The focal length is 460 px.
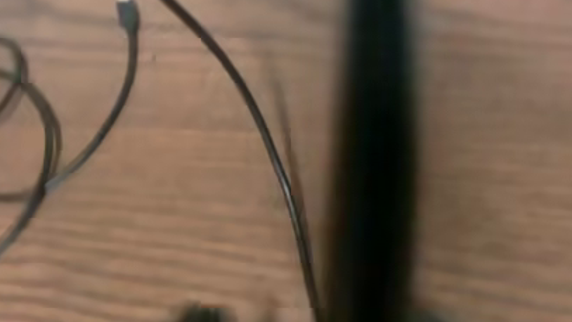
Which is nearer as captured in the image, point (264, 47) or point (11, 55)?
point (264, 47)

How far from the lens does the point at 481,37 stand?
27.5 centimetres

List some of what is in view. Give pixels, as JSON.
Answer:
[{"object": "thick blurred black cord", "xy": [375, 114]}]

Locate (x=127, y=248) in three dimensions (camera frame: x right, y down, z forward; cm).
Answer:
(-9.1, 5.0, 26.4)

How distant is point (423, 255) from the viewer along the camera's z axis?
233mm

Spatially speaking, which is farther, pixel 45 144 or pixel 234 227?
pixel 45 144

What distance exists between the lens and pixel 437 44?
279 mm

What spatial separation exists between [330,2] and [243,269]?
7.21 inches

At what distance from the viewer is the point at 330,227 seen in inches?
9.73

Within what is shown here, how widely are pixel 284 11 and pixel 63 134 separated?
16.8cm

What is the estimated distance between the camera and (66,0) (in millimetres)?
351

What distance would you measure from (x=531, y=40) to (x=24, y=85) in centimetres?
33.8

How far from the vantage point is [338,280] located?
236 mm

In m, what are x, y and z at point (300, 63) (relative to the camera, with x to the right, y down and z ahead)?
(0.009, -0.062, 0.291)

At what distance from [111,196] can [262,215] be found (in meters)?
0.095

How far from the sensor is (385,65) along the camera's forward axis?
27.9 cm

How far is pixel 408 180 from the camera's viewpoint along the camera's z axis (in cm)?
24.9

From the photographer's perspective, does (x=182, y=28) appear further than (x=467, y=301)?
Yes
